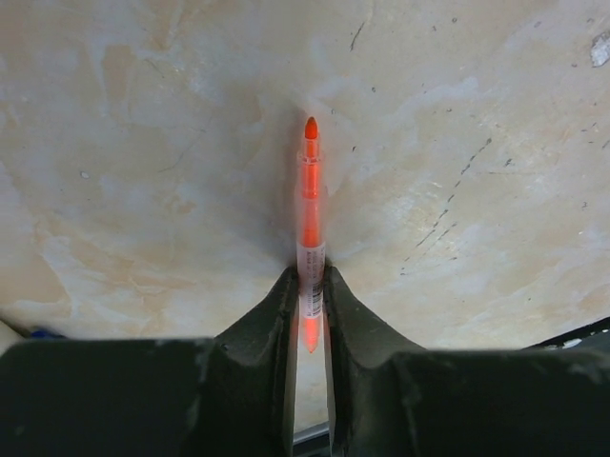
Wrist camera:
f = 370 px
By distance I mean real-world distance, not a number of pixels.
the spot at 163,264 to the spot at 279,336 straight line	3 in.
further back: the spot at 163,264 or the spot at 492,39	The spot at 163,264.
which farther the spot at 144,180 or the spot at 279,336	The spot at 144,180.
the spot at 304,337 → the spot at 492,39 length	6 in.
the spot at 304,337 distance to camera	7 in.
the spot at 455,212 depth value	5 in.
the spot at 41,186 depth value	4 in.
the spot at 455,212–the spot at 144,180 distance	4 in.
